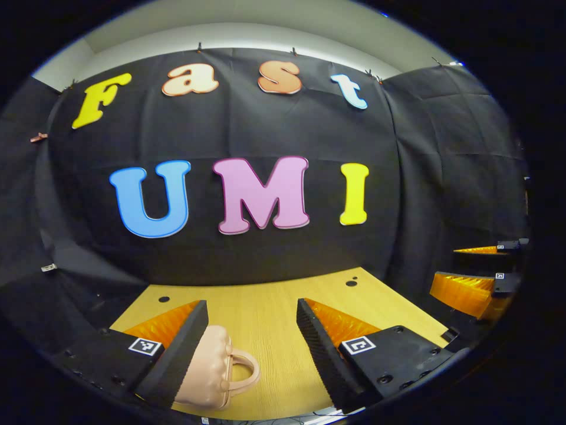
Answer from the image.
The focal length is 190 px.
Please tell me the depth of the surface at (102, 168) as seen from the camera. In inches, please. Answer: That's 14.9 in.
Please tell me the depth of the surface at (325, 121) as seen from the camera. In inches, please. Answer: That's 21.2 in.
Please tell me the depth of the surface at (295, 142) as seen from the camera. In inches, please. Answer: That's 20.5 in.
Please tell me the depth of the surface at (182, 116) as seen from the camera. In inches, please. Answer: That's 16.4 in.
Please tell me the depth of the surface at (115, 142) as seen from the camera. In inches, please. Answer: That's 14.6 in.
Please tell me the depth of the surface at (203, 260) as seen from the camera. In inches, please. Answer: That's 20.7 in.
